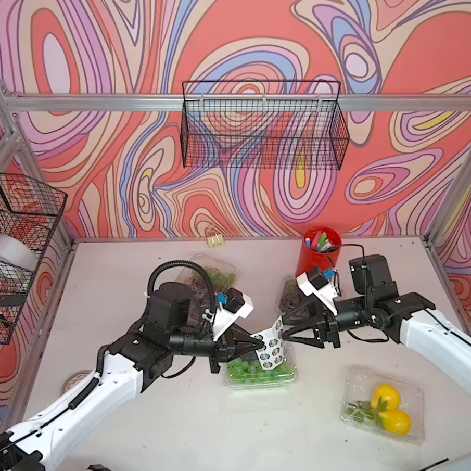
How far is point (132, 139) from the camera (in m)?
1.01
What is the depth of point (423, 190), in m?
1.13
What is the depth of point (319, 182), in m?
1.12
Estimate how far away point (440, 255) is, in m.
1.24
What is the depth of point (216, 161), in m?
1.06
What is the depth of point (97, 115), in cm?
95.0
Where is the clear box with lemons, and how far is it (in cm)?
(370, 403), 85.1 cm
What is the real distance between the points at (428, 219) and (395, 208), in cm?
12.3
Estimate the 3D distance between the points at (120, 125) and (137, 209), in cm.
27.6
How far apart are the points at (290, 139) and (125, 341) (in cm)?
70.6
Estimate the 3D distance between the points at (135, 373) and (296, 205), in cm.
80.3
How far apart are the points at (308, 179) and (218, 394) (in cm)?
65.0
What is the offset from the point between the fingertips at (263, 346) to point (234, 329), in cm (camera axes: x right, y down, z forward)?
-5.3, -3.6, -2.9
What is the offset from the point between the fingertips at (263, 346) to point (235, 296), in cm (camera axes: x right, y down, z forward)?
-5.2, -9.9, -9.0
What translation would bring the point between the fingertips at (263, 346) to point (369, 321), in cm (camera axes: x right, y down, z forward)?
18.2, -5.3, -4.8
